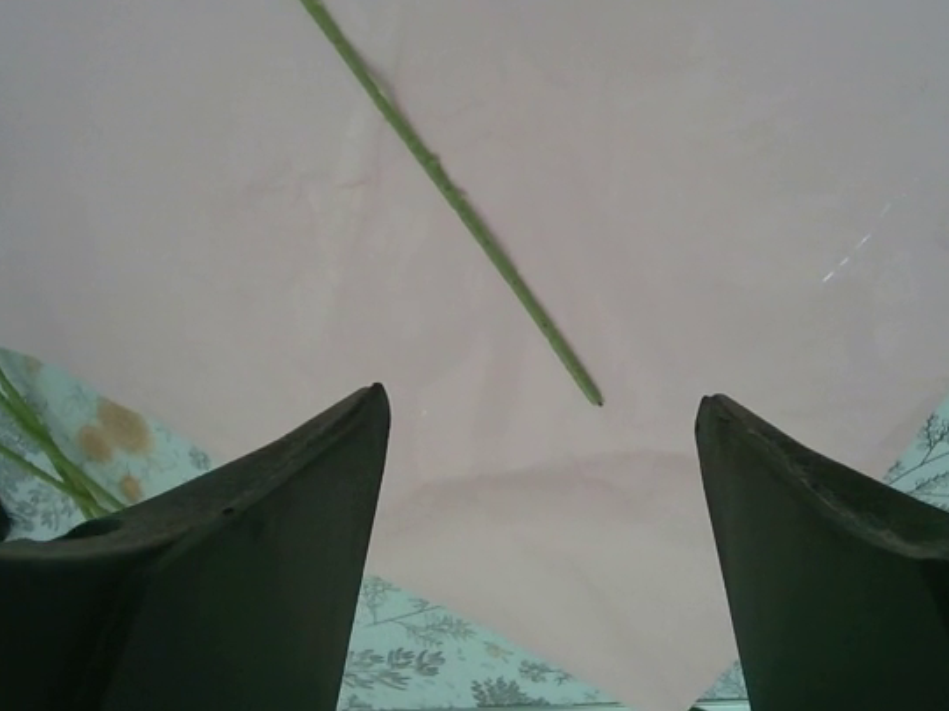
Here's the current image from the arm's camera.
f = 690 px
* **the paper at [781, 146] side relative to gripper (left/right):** right
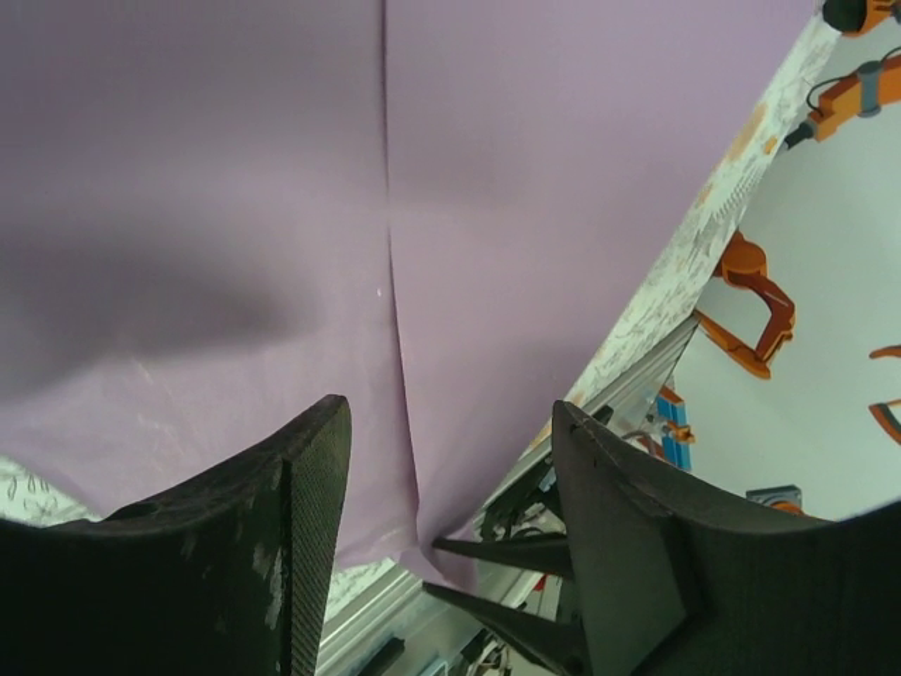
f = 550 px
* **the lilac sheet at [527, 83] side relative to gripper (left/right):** right
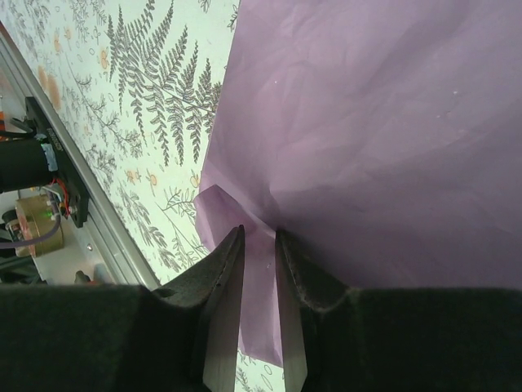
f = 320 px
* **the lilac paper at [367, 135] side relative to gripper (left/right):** right
